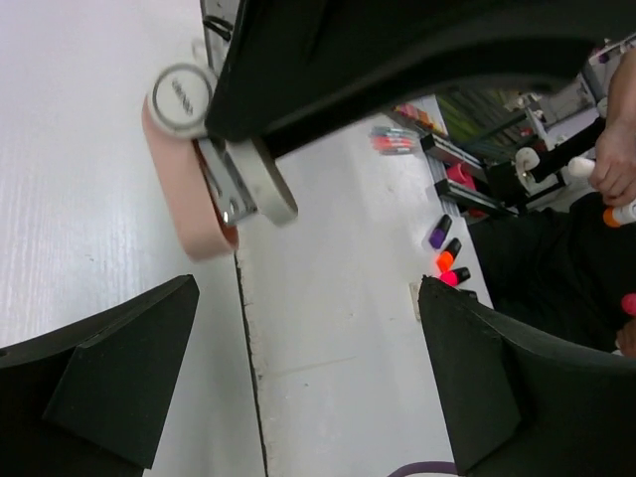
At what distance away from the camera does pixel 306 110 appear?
0.391 ft

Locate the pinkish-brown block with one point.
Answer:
(189, 214)

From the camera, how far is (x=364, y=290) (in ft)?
1.640

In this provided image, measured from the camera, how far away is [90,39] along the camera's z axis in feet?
1.139

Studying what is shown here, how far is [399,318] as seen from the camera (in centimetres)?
53.7

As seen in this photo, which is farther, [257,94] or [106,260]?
[106,260]

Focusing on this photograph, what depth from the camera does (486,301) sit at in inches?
30.52

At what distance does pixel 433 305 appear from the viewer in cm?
13.2

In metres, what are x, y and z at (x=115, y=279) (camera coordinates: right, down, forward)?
(-0.154, 0.031, 0.290)

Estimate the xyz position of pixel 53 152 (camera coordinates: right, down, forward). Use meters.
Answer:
(-0.202, -0.065, 0.289)

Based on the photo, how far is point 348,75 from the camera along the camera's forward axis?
107mm

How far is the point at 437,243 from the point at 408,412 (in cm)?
31.5

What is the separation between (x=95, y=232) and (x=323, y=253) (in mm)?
247

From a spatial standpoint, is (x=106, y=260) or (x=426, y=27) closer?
(x=426, y=27)

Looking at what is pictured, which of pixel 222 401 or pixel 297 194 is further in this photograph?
pixel 297 194

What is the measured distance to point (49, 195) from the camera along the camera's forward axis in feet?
0.910

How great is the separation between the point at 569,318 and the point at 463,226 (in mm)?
350

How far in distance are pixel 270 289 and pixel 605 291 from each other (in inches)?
32.84
